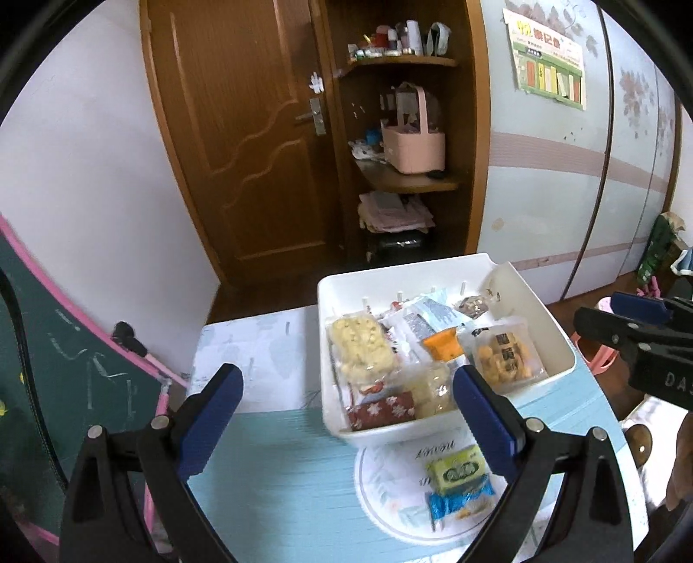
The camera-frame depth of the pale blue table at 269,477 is 0.267 m.
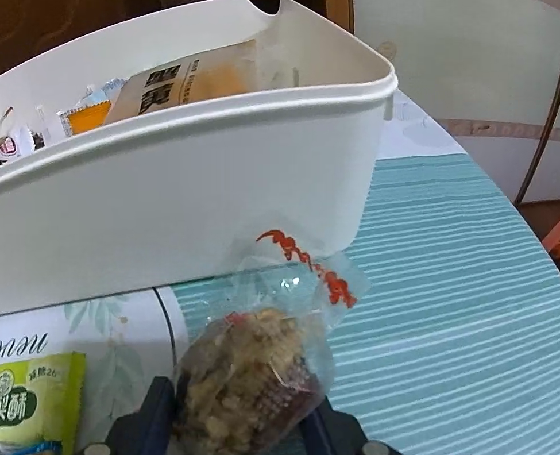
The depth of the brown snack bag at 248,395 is 0.087 m.
